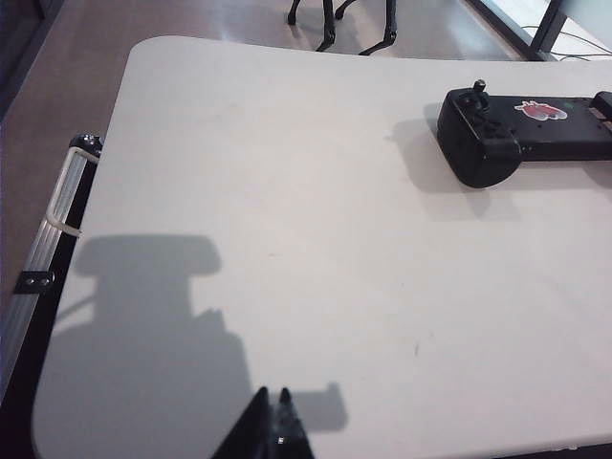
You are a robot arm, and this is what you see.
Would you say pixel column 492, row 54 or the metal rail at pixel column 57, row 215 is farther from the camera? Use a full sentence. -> Looking at pixel column 492, row 54 and the metal rail at pixel column 57, row 215, the one further back is pixel column 492, row 54.
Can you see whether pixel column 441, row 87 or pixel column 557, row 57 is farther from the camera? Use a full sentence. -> Of the pair pixel column 441, row 87 and pixel column 557, row 57, the one farther out is pixel column 557, row 57.
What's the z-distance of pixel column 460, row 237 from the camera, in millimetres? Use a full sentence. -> Seen from the camera, pixel column 460, row 237 lies at a depth of 335mm.
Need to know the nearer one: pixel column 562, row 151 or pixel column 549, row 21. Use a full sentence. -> From the camera's viewpoint, the closer of pixel column 562, row 151 and pixel column 549, row 21 is pixel column 562, row 151.
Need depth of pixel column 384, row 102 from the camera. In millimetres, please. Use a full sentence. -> From where the picture was taken, pixel column 384, row 102 is about 455mm away.
